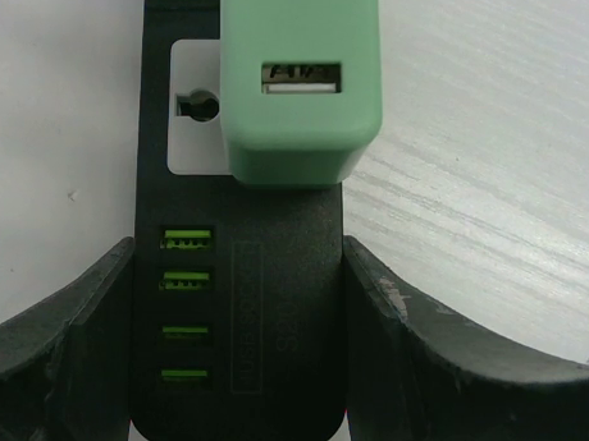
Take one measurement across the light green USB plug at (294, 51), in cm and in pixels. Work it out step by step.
Actual size: about 2.4 cm
Edge pixels: (222, 51), (379, 51)
Apparent size = 379 - 222 = 157 px
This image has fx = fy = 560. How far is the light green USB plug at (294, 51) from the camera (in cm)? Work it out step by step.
Distance from the camera = focal length * actual size / apparent size = 560 * 2.4 / 157 = 8.6 cm
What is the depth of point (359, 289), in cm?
11.4
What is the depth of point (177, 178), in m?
0.13
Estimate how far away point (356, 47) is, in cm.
8.5
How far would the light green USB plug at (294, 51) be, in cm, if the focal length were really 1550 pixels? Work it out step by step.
Distance from the camera = focal length * actual size / apparent size = 1550 * 2.4 / 157 = 23.7 cm
